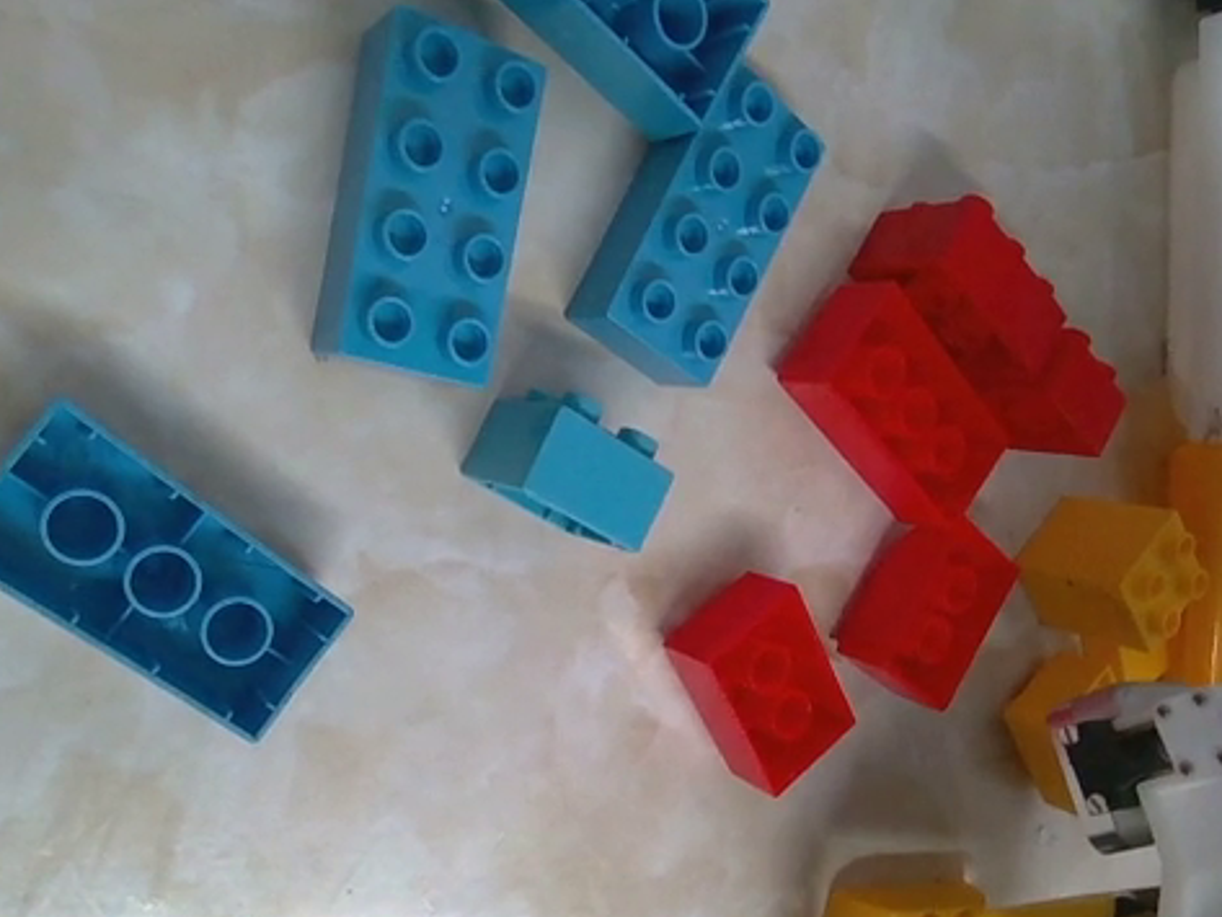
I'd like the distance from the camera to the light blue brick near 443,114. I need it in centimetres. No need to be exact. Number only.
19
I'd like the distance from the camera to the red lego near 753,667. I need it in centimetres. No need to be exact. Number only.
25
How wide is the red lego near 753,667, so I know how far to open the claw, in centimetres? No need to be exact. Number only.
4
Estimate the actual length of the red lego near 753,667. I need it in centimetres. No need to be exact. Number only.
5
